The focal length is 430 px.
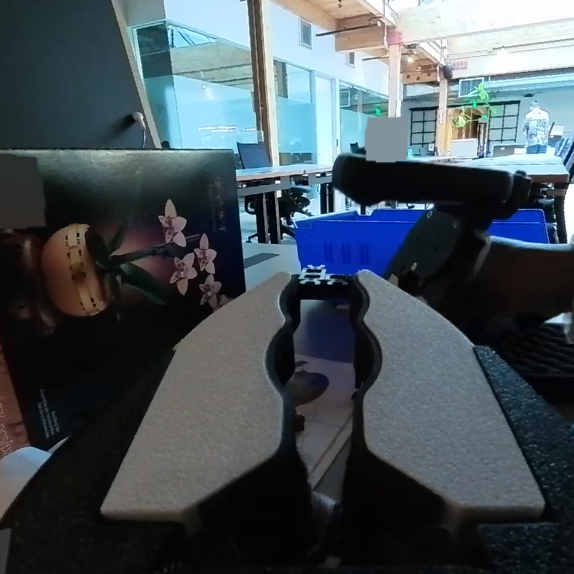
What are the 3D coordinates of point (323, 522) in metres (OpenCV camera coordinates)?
(0.019, 0.117, 0.207)

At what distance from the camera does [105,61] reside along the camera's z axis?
0.462m

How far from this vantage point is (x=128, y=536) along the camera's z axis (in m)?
0.061

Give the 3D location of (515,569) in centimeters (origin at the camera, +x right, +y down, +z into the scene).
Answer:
(3.0, 3.7, 5.2)

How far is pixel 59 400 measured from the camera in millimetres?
298

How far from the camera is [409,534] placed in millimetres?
68

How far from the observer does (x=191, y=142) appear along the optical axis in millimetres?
5064

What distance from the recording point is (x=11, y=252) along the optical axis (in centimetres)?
26.6

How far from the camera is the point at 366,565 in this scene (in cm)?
18.7

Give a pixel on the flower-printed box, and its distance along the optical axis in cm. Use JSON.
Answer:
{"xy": [120, 252], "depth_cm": 32.7}

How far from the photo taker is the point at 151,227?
34.9cm
